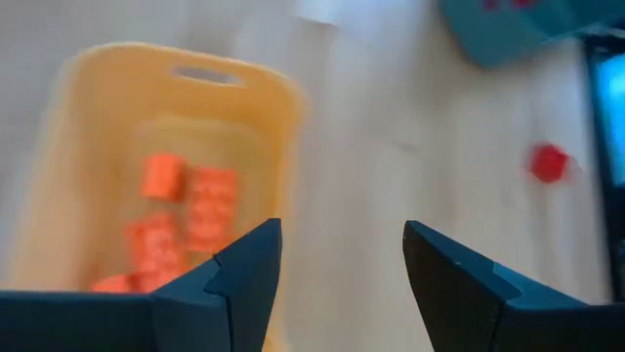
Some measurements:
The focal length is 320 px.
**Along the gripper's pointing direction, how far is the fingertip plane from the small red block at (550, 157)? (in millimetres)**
238 millimetres.

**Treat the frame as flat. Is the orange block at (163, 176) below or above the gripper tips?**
Above.

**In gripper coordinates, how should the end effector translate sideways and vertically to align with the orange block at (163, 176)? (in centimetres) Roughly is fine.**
Left: 12 centimetres, down: 2 centimetres.

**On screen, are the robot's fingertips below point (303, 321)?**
No.

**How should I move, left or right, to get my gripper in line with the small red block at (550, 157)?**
Right.

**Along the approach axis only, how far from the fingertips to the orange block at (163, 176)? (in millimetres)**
121 millimetres.

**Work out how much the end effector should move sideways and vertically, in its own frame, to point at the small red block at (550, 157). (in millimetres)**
Right: 249 millimetres, down: 40 millimetres.

